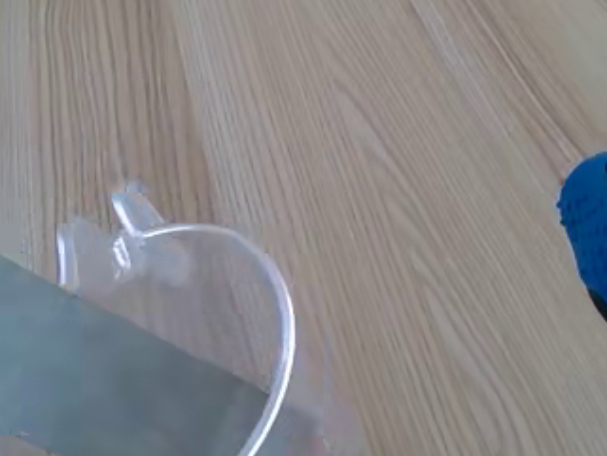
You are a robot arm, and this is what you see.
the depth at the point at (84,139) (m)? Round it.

0.38 meters

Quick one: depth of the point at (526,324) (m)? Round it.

0.31 meters

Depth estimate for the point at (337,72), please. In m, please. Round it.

0.40 meters

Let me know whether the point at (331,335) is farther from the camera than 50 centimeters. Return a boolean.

False

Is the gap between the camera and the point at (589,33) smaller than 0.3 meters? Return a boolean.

False

